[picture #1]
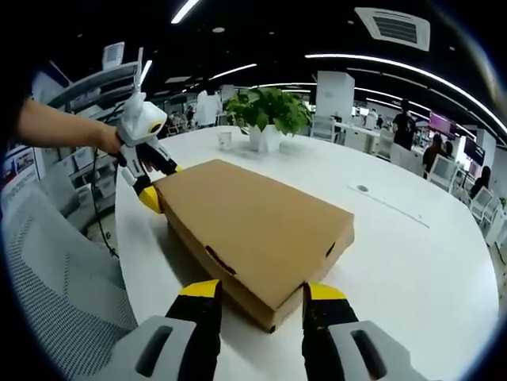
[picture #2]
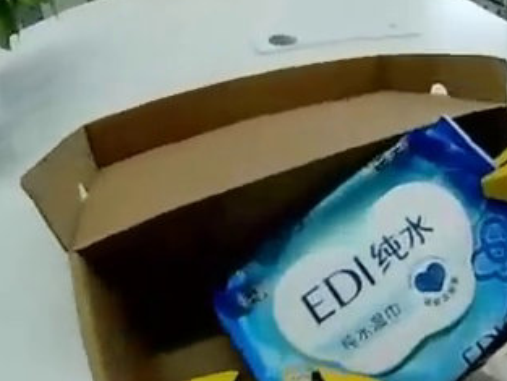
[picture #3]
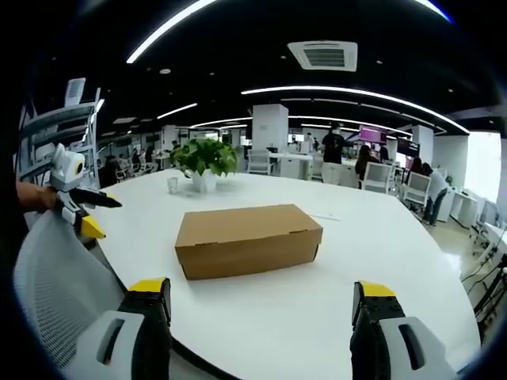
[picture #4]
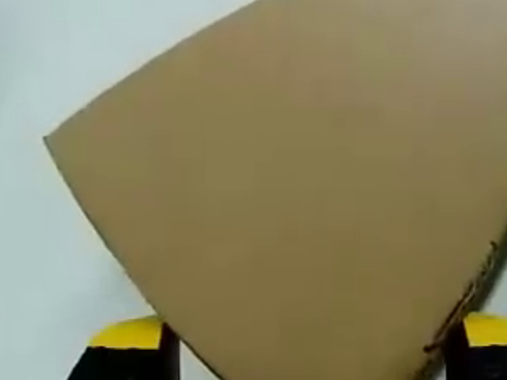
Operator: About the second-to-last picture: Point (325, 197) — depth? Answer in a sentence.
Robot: Relative to the camera, point (325, 197) sits at a depth of 827 millimetres.
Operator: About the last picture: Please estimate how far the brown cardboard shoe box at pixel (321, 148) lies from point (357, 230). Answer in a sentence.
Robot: The vector from the brown cardboard shoe box at pixel (321, 148) to point (357, 230) has a length of 29 millimetres.
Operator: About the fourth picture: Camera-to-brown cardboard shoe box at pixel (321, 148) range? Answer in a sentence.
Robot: The distance between the camera and the brown cardboard shoe box at pixel (321, 148) comes out to 111 millimetres.
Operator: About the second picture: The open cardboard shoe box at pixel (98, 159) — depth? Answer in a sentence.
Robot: The open cardboard shoe box at pixel (98, 159) appears at a camera distance of 264 millimetres.
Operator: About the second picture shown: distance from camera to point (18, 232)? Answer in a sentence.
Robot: Relative to the camera, point (18, 232) sits at a depth of 256 millimetres.
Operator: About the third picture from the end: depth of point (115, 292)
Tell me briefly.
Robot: The range from the camera to point (115, 292) is 154 millimetres.
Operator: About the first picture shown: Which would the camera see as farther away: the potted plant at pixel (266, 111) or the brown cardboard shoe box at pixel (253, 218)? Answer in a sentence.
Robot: For the potted plant at pixel (266, 111) versus the brown cardboard shoe box at pixel (253, 218), the deeper object is the potted plant.
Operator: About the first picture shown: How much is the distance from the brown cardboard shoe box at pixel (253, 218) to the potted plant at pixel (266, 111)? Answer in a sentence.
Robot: Taking depth into account, the brown cardboard shoe box at pixel (253, 218) and the potted plant at pixel (266, 111) are 554 millimetres apart.
